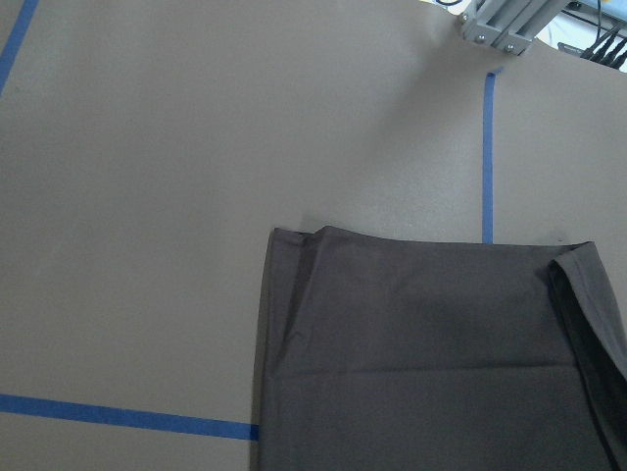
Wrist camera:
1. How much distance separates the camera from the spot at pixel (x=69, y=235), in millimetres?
310 mm
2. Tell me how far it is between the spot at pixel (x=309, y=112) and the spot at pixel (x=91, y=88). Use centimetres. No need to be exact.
17 cm
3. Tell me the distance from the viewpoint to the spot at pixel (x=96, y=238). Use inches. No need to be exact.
12 in
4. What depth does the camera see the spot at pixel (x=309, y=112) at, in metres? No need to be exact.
0.38 m
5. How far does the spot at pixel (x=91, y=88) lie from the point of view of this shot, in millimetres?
344 mm
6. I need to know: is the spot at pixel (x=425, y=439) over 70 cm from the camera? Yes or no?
no
